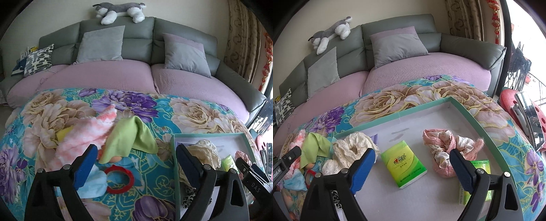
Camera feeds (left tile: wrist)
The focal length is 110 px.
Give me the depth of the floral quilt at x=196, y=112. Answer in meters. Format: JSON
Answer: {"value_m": 0.32}
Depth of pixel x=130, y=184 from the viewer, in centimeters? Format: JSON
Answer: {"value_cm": 15}
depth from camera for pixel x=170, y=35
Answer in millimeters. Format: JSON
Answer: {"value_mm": 653}
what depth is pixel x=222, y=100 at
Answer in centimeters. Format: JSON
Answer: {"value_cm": 43}
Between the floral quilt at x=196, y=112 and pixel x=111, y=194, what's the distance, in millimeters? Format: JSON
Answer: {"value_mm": 344}
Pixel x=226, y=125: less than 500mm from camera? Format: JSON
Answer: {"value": true}
